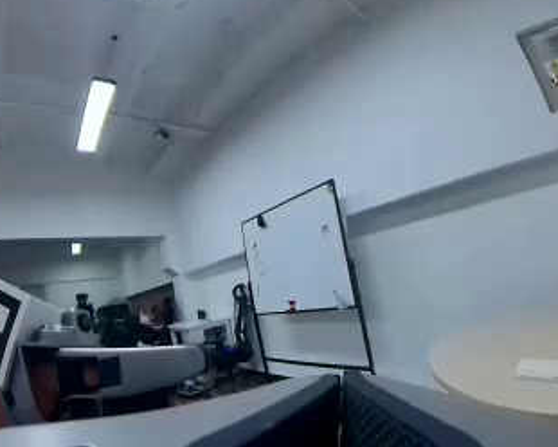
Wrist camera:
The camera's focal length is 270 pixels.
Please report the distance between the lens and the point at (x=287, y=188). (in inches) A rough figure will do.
Looks like 102 in.

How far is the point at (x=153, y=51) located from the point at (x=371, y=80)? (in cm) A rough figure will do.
Around 221 cm.

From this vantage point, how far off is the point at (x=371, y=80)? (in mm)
1879 mm.

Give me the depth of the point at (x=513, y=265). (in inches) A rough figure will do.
I'd estimate 48 in.

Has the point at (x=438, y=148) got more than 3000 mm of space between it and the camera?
no

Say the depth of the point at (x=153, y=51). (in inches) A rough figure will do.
101 in, roughly.

